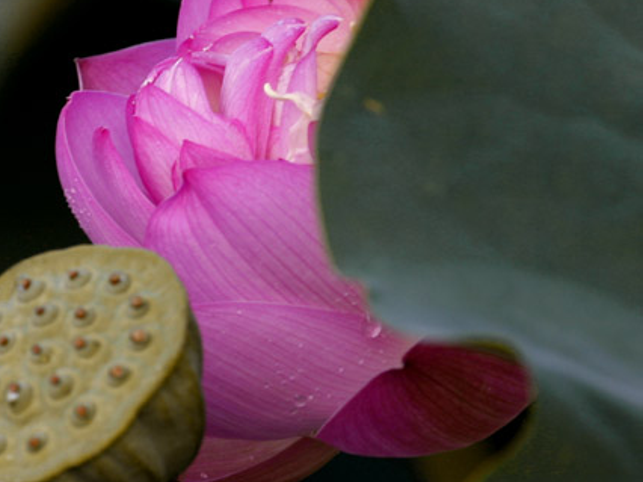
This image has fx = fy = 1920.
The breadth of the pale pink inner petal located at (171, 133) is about 2.6 centimeters.
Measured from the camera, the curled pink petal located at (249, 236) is 39.6 centimeters away.
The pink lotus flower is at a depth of 39.4 centimeters.
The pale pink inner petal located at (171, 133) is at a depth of 42.0 centimeters.
